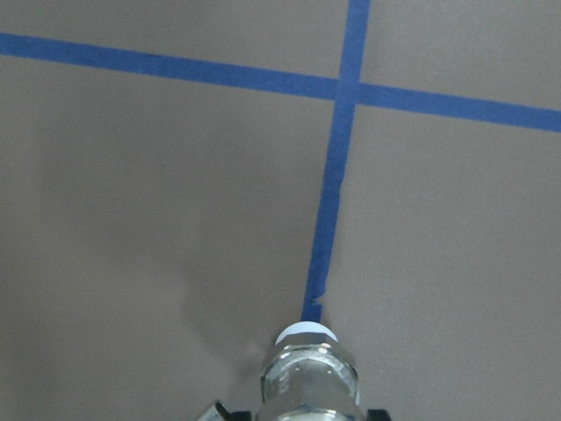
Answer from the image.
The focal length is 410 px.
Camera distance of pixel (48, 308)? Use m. 0.212m.
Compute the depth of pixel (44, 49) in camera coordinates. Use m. 0.195m.
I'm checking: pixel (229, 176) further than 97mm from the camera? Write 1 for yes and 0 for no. 1
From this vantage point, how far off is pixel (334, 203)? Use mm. 202mm.
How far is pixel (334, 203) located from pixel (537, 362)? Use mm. 136mm.
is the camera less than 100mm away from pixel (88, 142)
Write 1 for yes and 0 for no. 0
